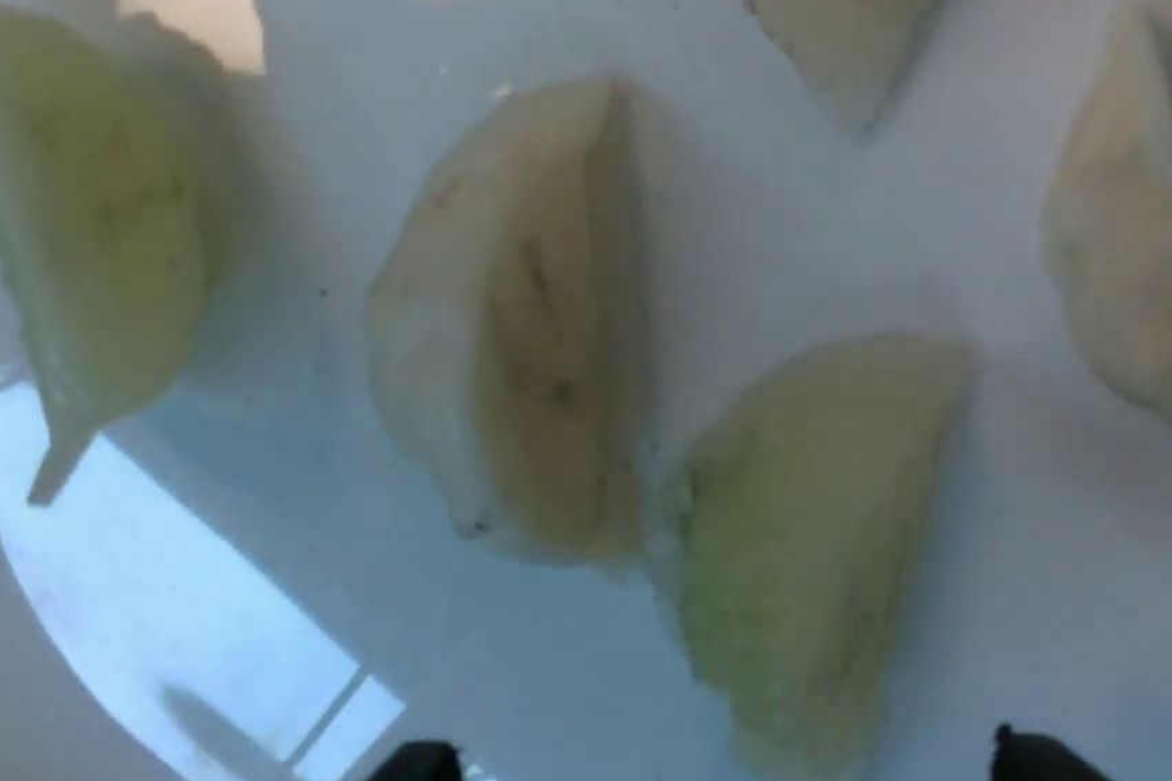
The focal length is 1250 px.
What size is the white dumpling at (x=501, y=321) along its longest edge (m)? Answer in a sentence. Physically, the white dumpling at (x=501, y=321) is about 0.051 m in length.
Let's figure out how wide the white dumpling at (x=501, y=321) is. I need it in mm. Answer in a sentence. A gripper closing on the white dumpling at (x=501, y=321) needs an opening of about 32 mm.
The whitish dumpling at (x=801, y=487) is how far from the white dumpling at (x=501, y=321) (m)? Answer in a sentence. The direct distance between the white dumpling at (x=501, y=321) and the whitish dumpling at (x=801, y=487) works out to 0.036 m.
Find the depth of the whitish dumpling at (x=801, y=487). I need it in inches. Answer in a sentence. The camera sees the whitish dumpling at (x=801, y=487) at a depth of 5.3 in.
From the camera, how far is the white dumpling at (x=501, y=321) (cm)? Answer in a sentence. The white dumpling at (x=501, y=321) appears at a camera distance of 13.0 cm.
